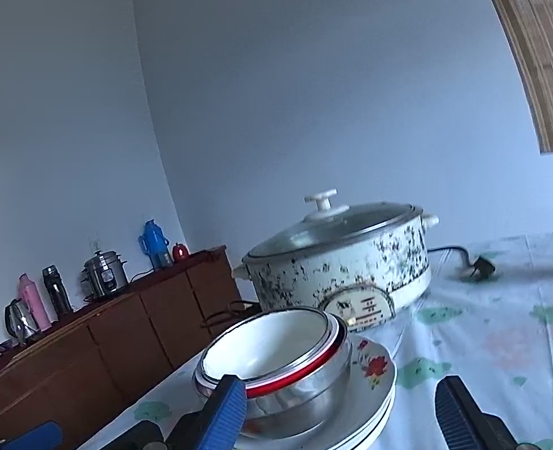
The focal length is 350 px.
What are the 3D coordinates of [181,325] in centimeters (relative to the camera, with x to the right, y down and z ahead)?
(-62.9, 62.1, 214.8)

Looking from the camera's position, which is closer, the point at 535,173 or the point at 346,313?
the point at 346,313

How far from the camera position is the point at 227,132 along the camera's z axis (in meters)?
2.364

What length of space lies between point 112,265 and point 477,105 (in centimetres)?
218.1

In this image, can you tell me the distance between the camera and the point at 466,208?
5.235 ft

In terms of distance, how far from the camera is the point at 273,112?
2118 mm

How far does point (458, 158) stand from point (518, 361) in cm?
157.4

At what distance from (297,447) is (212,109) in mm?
2450

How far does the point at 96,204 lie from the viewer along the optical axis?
2.262 meters

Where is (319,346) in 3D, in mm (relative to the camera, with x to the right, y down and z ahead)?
(28, 80, 220)

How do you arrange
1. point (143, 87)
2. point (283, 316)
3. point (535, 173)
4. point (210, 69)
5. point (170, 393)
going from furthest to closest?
point (143, 87) → point (210, 69) → point (535, 173) → point (170, 393) → point (283, 316)

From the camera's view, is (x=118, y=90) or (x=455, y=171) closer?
(x=455, y=171)

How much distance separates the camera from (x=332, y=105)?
1.890m

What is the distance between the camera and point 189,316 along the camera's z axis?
221.7 cm

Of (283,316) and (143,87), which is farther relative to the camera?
(143,87)

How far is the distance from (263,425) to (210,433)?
0.146 m

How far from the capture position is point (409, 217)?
1.438ft

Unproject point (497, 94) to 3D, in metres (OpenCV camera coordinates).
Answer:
(1.030, -0.704, 1.387)

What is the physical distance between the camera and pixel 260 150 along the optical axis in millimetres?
2240

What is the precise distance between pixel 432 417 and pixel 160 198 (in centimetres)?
278.3

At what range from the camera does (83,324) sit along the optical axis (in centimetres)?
162.9

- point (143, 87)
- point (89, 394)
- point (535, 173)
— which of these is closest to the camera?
point (535, 173)

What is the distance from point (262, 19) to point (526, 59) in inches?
62.10
